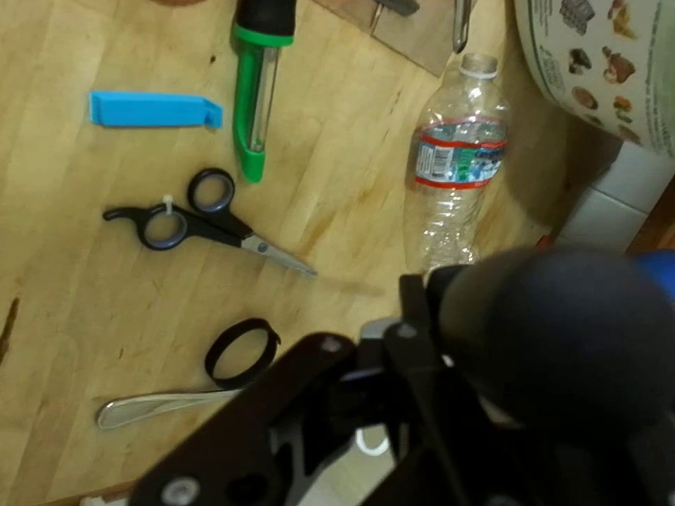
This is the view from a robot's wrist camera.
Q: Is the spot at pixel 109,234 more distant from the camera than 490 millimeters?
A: Nope
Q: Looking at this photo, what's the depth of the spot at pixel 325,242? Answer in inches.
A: The camera is 15.7 inches from the spot at pixel 325,242.
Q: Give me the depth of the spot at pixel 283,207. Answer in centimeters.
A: That's 35.6 centimeters.
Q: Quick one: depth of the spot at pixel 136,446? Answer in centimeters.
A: The camera is 38.3 centimeters from the spot at pixel 136,446.
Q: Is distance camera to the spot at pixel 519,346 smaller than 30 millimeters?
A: Nope
